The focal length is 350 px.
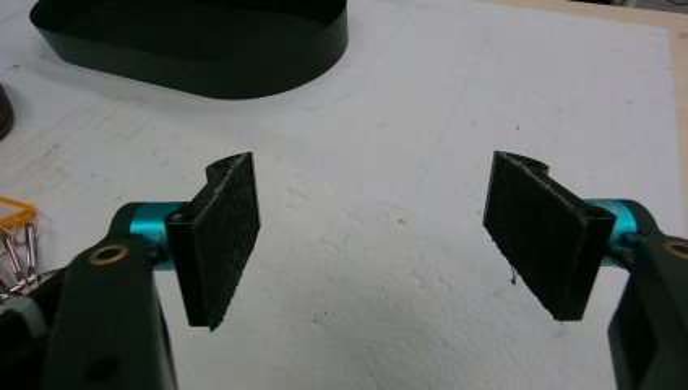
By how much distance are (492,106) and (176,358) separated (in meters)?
0.223

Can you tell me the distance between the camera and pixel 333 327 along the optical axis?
146mm

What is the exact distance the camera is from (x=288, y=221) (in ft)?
0.595

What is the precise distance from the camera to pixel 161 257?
8.0 centimetres

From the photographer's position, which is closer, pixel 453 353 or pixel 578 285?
pixel 578 285

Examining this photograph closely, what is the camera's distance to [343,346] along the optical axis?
0.141 meters

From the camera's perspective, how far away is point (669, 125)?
0.206 m

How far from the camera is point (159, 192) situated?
0.659 ft

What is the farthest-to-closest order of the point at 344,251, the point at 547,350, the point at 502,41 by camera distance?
the point at 502,41 → the point at 344,251 → the point at 547,350

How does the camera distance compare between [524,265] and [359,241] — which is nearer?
[524,265]

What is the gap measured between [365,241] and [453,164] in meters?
0.070

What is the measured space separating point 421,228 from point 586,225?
0.104 metres

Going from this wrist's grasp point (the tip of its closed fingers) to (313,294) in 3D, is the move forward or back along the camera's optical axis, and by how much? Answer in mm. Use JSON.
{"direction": "forward", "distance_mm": 43}

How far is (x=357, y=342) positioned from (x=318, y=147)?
0.117 m

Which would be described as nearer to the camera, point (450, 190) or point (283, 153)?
point (450, 190)

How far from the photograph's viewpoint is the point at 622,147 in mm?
198

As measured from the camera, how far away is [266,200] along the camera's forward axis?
0.628 feet

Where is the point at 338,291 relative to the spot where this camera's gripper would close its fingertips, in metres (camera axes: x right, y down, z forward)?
(-0.011, 0.036, 0.043)

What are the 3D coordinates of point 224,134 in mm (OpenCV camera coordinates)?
(-77, -39, 229)

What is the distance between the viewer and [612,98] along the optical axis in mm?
226

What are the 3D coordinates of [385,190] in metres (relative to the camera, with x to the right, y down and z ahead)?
(0.022, -0.002, 0.190)

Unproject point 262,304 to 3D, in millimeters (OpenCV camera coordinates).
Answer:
(-36, 48, 154)

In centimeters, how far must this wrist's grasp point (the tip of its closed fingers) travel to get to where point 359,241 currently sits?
6.1

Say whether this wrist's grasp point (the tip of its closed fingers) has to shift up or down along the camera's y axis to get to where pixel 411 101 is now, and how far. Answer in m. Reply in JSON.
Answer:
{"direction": "up", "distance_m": 0.069}

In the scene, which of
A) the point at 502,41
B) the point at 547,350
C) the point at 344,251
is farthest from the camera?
the point at 502,41

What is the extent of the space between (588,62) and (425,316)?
0.229 metres

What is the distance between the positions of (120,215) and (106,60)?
0.259 meters
